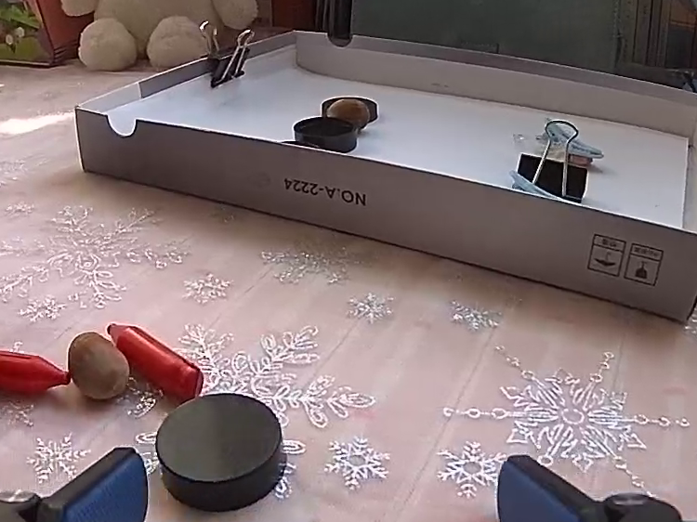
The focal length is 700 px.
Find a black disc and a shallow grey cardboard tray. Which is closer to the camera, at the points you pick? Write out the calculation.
Black disc: at (220, 450), depth ≈ 17.1 cm
Shallow grey cardboard tray: at (581, 249), depth ≈ 23.7 cm
Compare the depths: 17.1 < 23.7
Answer: black disc
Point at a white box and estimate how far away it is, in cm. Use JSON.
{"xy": [427, 177], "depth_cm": 25.3}
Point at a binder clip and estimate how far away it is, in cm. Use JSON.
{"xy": [556, 169], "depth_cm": 30.8}
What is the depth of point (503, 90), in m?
0.441
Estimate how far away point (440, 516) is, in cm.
16.5
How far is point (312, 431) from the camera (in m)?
0.191
